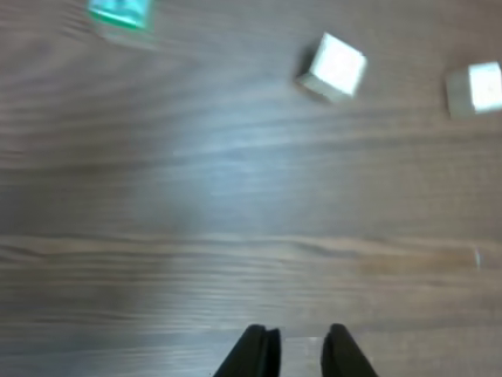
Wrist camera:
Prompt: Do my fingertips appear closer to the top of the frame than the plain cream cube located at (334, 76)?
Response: no

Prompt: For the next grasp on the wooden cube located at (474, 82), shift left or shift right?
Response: right

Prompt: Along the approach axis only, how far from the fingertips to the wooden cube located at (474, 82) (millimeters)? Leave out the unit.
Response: 238

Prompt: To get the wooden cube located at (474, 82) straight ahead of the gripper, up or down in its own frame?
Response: up

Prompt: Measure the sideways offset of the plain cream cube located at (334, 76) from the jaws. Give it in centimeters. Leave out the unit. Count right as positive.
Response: 3.3

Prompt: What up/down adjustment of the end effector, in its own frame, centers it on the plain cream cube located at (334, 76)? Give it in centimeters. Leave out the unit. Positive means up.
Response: 4.1

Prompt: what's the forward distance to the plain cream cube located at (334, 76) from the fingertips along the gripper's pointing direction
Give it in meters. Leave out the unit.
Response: 0.202

